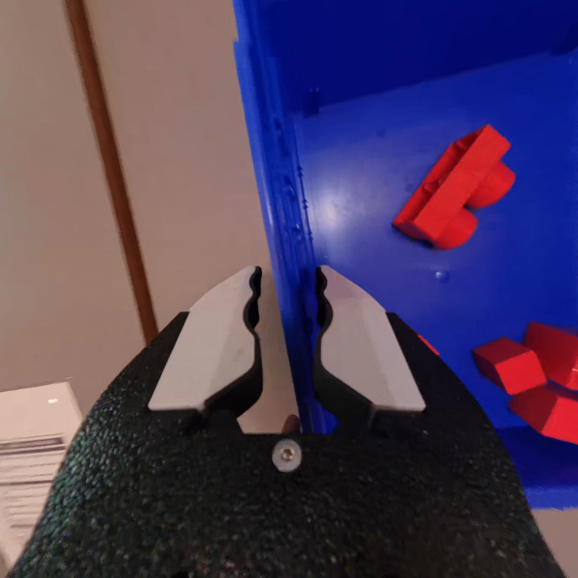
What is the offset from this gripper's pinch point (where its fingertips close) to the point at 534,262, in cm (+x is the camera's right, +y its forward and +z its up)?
(17.4, 2.9, 0.8)

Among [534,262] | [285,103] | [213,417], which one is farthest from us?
[534,262]

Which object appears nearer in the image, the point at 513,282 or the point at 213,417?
the point at 213,417

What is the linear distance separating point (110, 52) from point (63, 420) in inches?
12.84

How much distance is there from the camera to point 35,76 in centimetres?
18.1

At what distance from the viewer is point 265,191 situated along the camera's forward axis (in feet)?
0.288

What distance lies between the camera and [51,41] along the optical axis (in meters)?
0.175

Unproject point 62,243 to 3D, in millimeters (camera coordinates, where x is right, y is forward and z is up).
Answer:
(-193, 206, 38)

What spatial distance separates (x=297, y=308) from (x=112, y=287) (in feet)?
0.614

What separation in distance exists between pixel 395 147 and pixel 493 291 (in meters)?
0.126

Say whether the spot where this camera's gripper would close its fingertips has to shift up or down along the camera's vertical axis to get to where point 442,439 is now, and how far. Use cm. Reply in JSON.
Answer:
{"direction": "down", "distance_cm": 4.5}

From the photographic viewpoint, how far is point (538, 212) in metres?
0.167

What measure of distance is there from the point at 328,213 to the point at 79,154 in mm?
200

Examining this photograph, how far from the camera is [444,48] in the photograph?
5.34 inches

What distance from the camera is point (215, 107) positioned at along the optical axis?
17.8cm

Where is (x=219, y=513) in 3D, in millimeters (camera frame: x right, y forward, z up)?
(-12, 42, -39)

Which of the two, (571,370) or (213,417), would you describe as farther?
(571,370)

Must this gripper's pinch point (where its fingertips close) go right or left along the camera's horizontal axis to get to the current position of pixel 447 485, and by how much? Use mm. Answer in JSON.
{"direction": "right", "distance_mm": 29}

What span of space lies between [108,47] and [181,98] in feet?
0.209

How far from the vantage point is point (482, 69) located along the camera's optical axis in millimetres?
155

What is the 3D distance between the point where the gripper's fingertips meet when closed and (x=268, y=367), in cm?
10.7

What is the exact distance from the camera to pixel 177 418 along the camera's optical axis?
0.059m

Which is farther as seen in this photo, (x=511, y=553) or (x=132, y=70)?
(x=132, y=70)

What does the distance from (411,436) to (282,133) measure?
0.443ft

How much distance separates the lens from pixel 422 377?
2.70 inches

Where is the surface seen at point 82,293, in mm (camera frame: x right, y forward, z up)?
(-182, 214, -4)

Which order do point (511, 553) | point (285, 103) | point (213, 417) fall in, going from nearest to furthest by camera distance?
point (511, 553) < point (213, 417) < point (285, 103)
